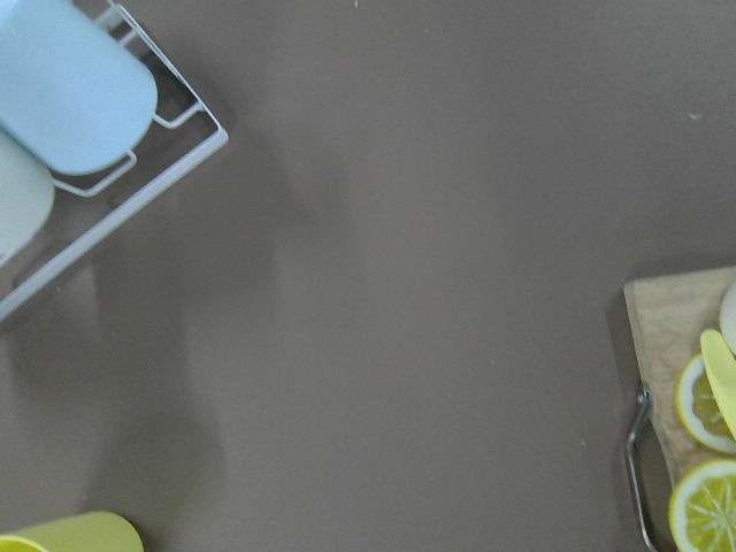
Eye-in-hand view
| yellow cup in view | Yep. |
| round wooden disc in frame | Nope. |
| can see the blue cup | Yep. |
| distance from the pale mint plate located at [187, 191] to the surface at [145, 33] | Not visible. |
